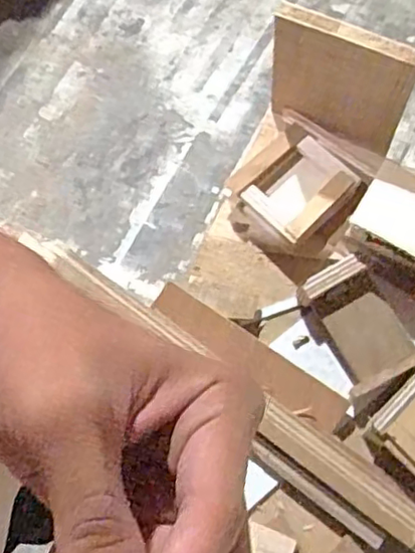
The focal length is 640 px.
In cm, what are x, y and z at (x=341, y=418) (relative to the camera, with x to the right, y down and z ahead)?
(12.0, 12.7, 56.2)

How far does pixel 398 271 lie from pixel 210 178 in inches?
39.63

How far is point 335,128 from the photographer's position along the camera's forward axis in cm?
63.5

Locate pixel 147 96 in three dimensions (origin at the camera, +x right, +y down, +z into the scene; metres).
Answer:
(-0.150, -0.457, 1.651)

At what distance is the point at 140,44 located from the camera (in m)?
1.693

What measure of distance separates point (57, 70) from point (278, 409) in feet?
4.511

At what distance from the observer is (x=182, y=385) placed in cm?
19.9

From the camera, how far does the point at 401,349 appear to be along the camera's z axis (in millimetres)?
573

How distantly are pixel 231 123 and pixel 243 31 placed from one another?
271 millimetres

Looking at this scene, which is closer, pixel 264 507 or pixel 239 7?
pixel 264 507

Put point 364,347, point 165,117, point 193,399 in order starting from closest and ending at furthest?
point 193,399
point 364,347
point 165,117

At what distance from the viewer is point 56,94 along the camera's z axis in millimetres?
1667

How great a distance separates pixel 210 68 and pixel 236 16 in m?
0.168

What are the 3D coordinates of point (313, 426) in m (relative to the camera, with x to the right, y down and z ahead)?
(0.093, 0.132, 0.554)

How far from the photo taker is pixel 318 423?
556 mm

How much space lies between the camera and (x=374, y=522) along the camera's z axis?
0.523m

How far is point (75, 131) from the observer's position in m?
1.630

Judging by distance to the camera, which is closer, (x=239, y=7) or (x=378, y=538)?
(x=378, y=538)

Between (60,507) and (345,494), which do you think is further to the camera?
(345,494)

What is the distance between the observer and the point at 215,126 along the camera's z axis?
1.605 m

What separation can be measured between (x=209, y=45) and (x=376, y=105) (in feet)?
3.937

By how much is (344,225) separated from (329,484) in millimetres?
236

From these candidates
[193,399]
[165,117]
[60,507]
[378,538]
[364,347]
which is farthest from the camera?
[165,117]
